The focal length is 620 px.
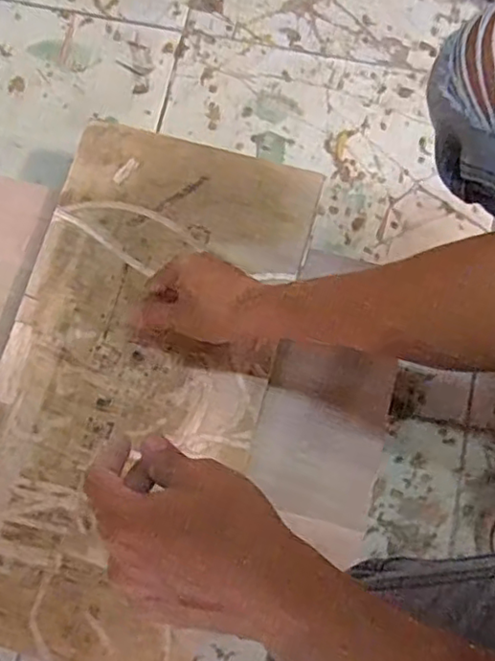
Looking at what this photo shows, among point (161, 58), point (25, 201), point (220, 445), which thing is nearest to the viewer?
point (220, 445)

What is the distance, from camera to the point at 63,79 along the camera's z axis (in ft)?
2.40

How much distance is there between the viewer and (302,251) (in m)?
0.62

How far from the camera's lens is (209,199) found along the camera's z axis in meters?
0.64

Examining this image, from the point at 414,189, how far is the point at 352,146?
0.09 meters

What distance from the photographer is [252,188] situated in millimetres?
634

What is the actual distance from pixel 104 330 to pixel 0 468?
16.2 centimetres

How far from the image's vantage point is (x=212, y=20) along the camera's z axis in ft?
2.42

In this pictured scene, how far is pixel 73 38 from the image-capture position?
2.428 ft

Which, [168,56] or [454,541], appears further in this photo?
[168,56]

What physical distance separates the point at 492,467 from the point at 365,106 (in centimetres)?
42.5

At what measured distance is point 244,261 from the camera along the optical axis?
626mm

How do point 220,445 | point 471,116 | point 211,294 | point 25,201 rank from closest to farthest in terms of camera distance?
point 471,116, point 211,294, point 220,445, point 25,201

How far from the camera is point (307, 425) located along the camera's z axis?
613mm

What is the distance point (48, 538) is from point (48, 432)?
0.318 feet

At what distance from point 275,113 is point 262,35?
10.4 centimetres

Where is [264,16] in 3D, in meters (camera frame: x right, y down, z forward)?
(0.021, -0.383, 0.735)

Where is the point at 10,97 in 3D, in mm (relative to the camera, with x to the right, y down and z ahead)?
(-284, -280, 729)

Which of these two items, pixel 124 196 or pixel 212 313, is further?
pixel 124 196

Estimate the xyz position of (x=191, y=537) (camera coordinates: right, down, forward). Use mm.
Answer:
(-27, 97, 302)

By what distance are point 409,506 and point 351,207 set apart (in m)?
0.33

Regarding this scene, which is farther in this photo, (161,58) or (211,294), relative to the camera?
(161,58)

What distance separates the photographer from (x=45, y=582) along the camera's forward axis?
0.58 metres
